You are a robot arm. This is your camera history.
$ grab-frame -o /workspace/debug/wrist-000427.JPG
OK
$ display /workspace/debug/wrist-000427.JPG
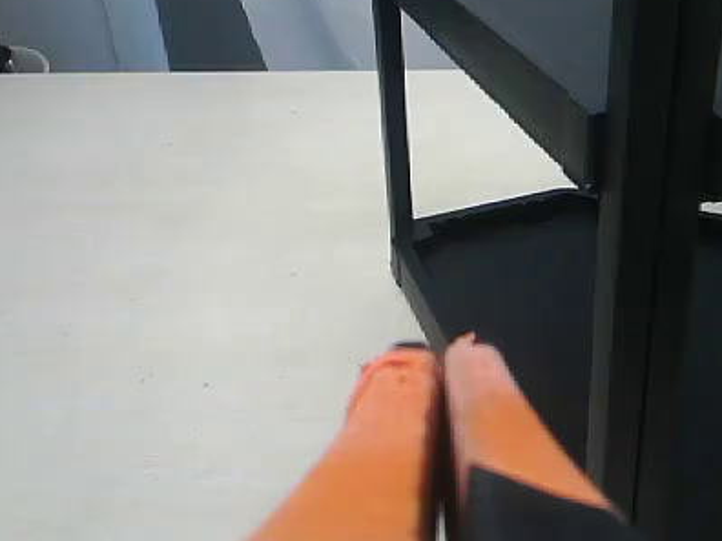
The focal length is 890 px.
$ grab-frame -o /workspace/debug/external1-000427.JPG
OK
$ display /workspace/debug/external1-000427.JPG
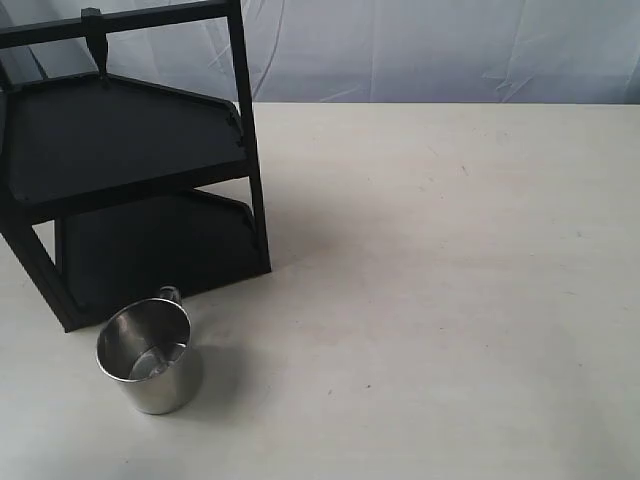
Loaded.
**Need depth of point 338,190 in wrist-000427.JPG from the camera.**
58.5 cm.

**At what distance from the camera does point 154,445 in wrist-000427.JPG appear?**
40.4 cm.

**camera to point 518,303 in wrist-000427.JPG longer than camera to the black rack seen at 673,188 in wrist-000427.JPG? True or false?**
True.

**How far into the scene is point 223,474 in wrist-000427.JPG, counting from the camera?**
38.8 cm.

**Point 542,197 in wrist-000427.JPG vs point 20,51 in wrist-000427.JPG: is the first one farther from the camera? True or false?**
False.

